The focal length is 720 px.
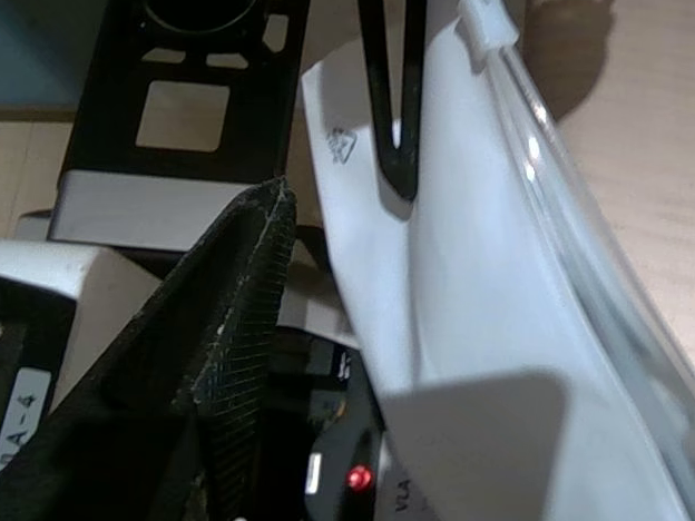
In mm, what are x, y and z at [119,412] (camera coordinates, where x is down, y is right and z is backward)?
(15, -22, -77)

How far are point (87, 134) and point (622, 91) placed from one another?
37.3 centimetres

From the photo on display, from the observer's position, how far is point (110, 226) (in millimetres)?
507

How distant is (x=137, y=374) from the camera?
0.081 metres

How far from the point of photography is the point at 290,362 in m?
0.877

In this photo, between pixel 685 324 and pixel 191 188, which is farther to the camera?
pixel 191 188

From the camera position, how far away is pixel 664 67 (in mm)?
346

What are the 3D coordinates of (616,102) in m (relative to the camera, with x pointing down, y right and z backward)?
(-0.080, 0.136, -0.345)

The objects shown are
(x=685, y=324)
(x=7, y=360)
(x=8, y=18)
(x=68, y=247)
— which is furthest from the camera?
(x=8, y=18)

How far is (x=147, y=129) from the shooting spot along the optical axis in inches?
21.31

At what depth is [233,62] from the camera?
0.549m

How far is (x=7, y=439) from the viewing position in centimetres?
23.4

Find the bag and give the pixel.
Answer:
(470, 330)

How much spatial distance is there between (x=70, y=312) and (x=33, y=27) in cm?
96.2

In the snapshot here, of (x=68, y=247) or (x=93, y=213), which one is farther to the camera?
(x=93, y=213)

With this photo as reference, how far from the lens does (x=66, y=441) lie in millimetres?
75

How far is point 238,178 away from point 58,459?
0.446m
